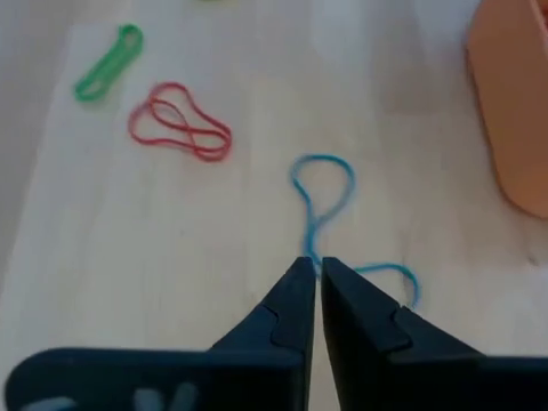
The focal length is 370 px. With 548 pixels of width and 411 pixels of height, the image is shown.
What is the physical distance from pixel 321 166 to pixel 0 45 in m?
0.25

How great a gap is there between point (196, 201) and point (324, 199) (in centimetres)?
8.3

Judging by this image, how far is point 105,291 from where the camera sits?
209 mm

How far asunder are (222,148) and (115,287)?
11.0 centimetres

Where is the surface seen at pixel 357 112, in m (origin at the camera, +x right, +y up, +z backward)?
(0.062, 0.069, -0.275)

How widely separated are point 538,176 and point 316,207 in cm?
13.2

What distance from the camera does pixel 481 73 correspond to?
27.4cm

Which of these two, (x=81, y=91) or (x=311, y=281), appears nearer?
(x=311, y=281)

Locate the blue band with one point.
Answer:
(319, 200)

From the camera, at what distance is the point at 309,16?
311mm

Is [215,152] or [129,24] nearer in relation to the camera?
[215,152]

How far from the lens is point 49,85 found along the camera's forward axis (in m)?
0.26

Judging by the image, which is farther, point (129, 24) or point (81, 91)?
point (129, 24)

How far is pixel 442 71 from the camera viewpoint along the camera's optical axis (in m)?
0.30

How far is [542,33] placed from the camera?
8.10 inches

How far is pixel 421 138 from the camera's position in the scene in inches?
10.67

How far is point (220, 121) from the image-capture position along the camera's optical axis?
0.859 ft

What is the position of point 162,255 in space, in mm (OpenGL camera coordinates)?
(-67, -30, -221)
